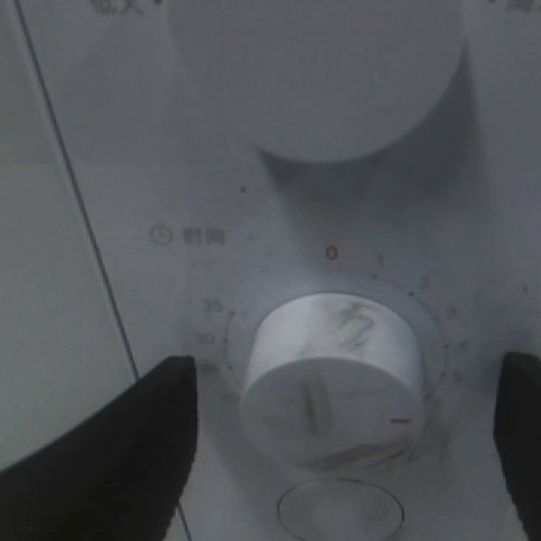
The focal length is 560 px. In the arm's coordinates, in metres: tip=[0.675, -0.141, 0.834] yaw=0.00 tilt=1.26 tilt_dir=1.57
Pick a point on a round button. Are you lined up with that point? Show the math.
Round button: at (342, 514)
Spot straight below the gripper: (347, 394)
Error right in the picture ≈ 0.000 m
Error up in the picture ≈ 0.002 m
Picture right, in the arm's axes = (cos(yaw), sin(yaw)) = (cos(0.00), sin(0.00)) = (1.000, 0.000)
Picture up, in the arm's axes = (-sin(yaw), cos(yaw)) = (0.000, 1.000)
Move = error right × picture right + error up × picture up = 0.000 × (1.000, 0.000) + 0.002 × (0.000, 1.000) = (0.000, 0.002) m
Goal = tip + move = (0.675, -0.141) + (0.000, 0.002) = (0.675, -0.139) m
Distance to move = √(0.000² + 0.002²) = 0.002 m
Lined up (within 0.02 m)? 0.002 < 0.02, so yes
